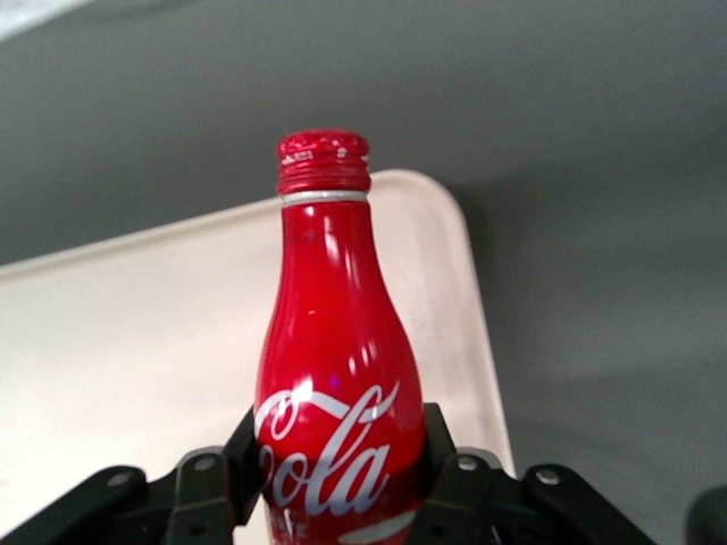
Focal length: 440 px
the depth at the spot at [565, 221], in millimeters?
~210 mm
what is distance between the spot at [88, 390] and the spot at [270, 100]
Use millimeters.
~200 mm
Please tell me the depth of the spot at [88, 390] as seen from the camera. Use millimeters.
~257 mm
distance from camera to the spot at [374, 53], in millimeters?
~229 mm
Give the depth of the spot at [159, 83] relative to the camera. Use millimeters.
~252 mm
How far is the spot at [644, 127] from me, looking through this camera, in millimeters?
~203 mm
